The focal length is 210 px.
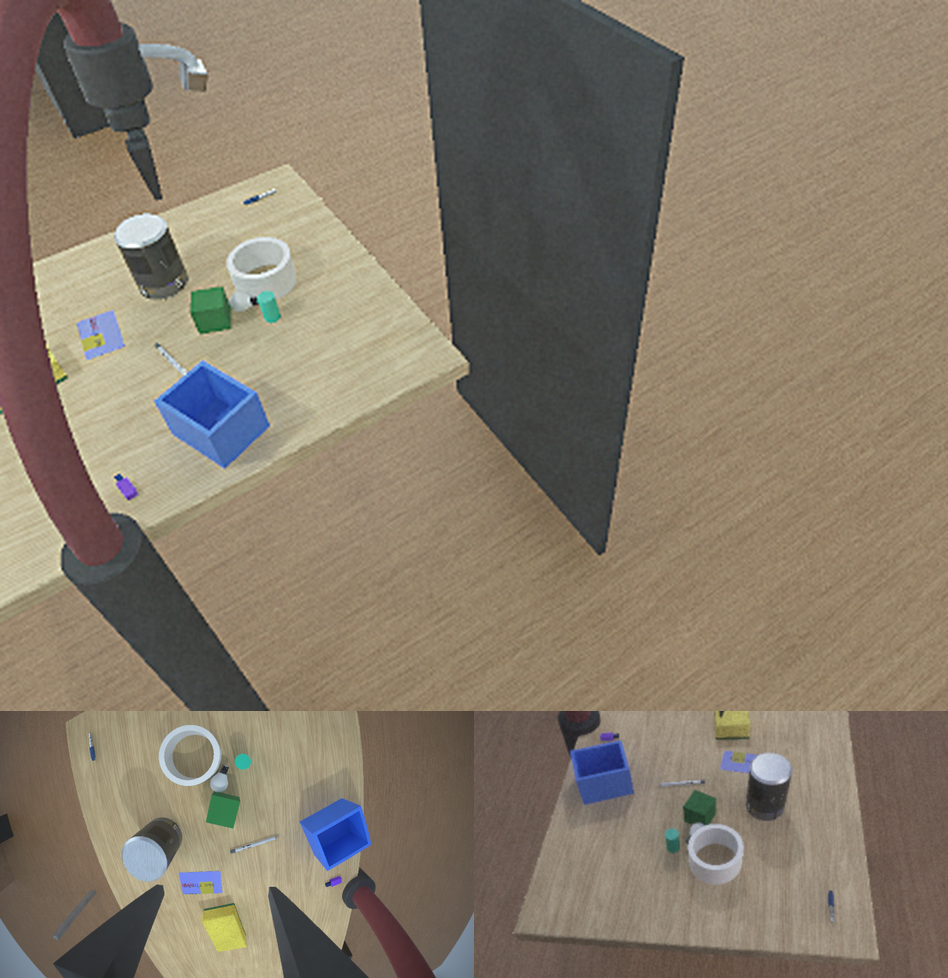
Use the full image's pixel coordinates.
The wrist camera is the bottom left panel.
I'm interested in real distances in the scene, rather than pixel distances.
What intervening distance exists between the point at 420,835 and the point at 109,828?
213.5 cm

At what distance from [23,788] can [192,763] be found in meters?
2.000

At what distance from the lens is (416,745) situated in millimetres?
1052

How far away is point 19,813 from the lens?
1.160 meters

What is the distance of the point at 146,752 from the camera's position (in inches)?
12.51

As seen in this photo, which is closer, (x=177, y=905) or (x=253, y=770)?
(x=253, y=770)

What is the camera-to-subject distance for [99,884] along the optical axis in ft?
4.709

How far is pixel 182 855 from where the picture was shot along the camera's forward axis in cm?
39.4

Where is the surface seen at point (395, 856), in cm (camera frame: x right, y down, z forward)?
(134.5, 9.8, 140.3)

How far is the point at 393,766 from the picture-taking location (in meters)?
1.129

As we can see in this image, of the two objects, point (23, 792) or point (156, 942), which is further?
point (23, 792)

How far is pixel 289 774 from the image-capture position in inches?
13.41

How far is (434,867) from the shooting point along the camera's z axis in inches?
58.40

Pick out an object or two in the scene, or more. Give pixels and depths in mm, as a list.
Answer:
- pencil (254, 844): 381 mm
- bulb (220, 780): 316 mm
- block (223, 810): 317 mm
- card (200, 882): 417 mm
- cylinder (242, 761): 292 mm
- can (152, 849): 269 mm

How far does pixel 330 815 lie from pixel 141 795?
339 mm

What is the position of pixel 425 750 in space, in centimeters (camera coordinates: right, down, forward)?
(151.9, -75.8, 105.8)

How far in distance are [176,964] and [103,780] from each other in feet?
1.724

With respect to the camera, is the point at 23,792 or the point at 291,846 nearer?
the point at 291,846
